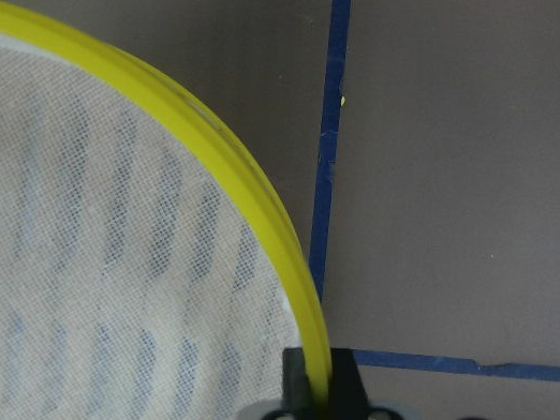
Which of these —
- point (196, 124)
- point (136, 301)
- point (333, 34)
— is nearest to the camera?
point (196, 124)

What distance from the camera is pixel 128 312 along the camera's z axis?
17.0cm

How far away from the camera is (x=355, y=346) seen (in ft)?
1.009

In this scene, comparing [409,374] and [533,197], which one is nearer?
[533,197]

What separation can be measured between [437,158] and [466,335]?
110 millimetres

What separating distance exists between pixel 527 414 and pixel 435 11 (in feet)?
0.816

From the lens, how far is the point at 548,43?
0.880 ft

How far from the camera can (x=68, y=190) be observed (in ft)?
0.531

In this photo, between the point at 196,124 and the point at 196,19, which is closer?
the point at 196,124

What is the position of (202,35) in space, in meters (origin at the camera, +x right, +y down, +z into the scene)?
(-0.043, -0.096, 0.273)

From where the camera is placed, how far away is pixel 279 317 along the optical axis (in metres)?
0.163

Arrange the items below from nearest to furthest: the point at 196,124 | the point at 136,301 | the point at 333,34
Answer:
the point at 196,124 → the point at 136,301 → the point at 333,34

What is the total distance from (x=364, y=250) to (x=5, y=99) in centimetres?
20.4

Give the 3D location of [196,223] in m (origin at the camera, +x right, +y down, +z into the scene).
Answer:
(-0.027, 0.004, 0.163)

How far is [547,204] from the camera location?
11.24 inches

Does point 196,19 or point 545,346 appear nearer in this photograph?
point 196,19

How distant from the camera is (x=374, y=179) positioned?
0.940 feet

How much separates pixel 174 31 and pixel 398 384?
24.8cm

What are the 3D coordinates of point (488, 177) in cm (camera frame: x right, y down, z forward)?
(11.9, -1.9, 28.4)

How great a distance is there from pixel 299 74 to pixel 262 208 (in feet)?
0.540

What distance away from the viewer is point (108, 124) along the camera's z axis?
0.507 ft

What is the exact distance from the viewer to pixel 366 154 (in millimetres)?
284

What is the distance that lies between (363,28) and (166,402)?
0.209m
